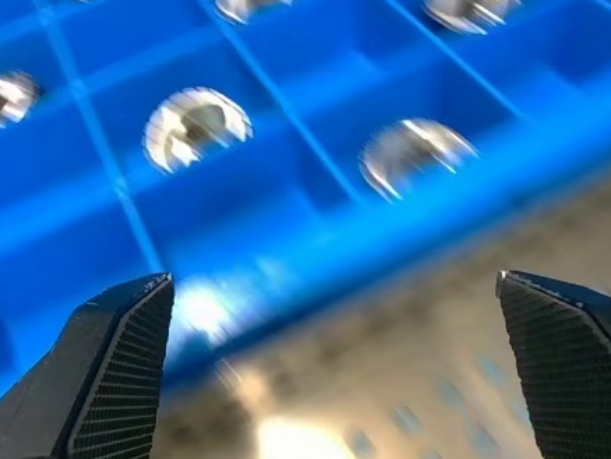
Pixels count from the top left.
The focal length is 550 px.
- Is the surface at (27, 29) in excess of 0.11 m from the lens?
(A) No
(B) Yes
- B
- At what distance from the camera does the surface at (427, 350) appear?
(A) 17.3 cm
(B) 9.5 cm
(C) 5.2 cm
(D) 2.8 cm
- A
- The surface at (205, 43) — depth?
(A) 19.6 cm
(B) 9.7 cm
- A
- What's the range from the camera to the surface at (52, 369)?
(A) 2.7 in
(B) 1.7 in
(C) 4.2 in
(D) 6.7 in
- A
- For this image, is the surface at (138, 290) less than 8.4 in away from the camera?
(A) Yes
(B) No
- A
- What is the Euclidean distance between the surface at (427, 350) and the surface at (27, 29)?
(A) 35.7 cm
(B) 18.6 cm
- B
